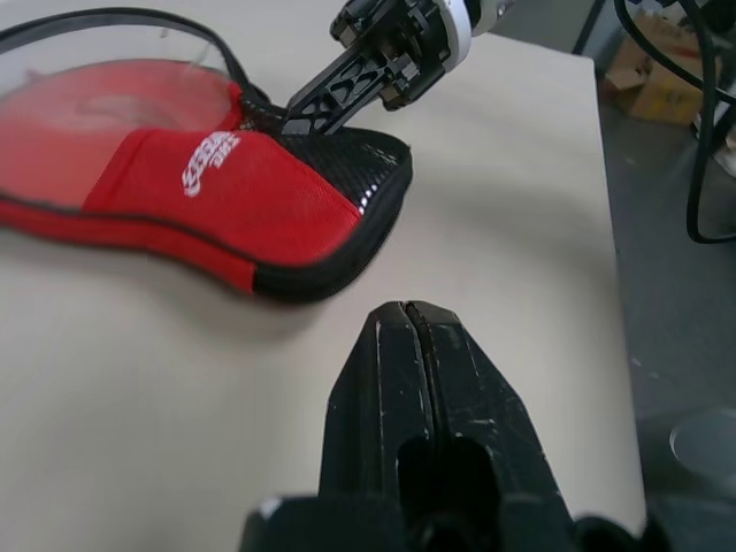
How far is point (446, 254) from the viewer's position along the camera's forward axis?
262 mm

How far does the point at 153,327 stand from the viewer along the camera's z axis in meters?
0.19

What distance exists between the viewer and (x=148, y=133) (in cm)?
22.0

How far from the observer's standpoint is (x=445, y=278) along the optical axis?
0.814 ft

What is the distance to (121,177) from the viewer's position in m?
0.21

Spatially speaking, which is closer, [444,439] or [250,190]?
[444,439]

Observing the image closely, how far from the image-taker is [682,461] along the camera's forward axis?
33.3 centimetres

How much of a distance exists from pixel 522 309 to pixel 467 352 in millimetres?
181

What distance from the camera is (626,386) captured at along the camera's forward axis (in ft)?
0.71

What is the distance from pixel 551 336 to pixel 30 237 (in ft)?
0.86

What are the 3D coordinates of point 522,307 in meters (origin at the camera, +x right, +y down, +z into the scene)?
(0.084, 0.015, 0.242)

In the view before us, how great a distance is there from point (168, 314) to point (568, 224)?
25.4 cm

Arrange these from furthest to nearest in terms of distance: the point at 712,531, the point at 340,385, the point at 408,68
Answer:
the point at 408,68 > the point at 340,385 > the point at 712,531

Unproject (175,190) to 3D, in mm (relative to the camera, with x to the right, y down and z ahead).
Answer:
(-87, -41, 206)

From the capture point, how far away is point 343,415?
66 millimetres

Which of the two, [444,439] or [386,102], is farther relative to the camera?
[386,102]

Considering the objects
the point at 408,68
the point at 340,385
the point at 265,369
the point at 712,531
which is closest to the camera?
the point at 712,531

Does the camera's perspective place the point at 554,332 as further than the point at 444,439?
Yes

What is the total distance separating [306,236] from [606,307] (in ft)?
0.57

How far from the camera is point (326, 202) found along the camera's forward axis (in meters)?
0.20

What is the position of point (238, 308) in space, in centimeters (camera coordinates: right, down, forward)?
(-5.9, 1.3, 20.9)

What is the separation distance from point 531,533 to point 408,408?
0.02 m

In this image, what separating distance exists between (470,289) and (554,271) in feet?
0.20
